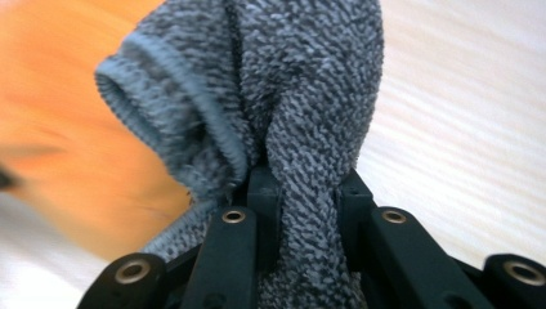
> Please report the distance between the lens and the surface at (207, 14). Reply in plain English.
That's 7.4 cm.
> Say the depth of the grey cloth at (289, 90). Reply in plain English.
Somewhere near 7.7 cm.
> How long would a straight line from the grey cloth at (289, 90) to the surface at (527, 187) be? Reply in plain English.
Estimated: 21.6 cm.
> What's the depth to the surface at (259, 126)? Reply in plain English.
About 8.6 cm.
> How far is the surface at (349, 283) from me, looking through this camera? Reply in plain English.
That's 7.3 cm.
